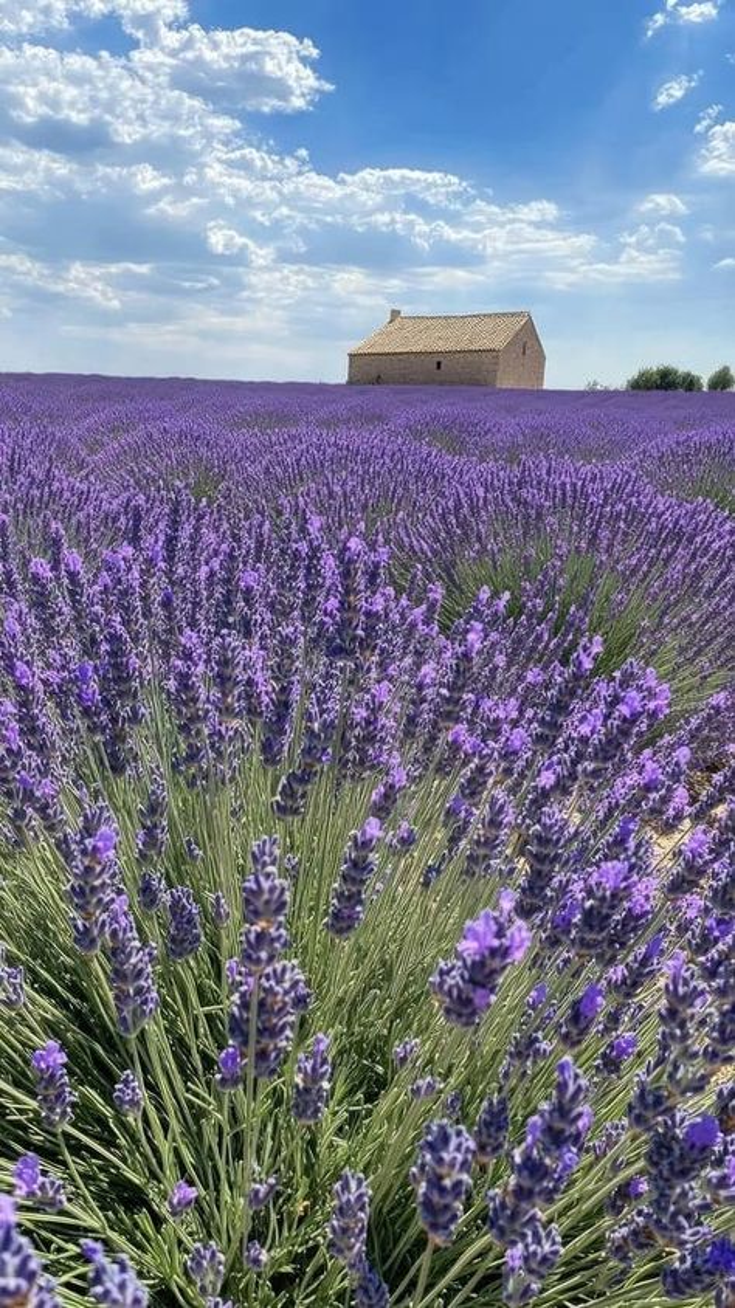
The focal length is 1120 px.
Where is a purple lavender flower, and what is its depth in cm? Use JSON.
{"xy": [131, 970], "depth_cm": 46.2}
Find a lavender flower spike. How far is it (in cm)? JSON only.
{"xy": [442, 1178], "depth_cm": 45.1}
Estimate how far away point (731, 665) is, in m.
0.574
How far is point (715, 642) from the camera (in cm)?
57.5
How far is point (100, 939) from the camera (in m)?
0.463
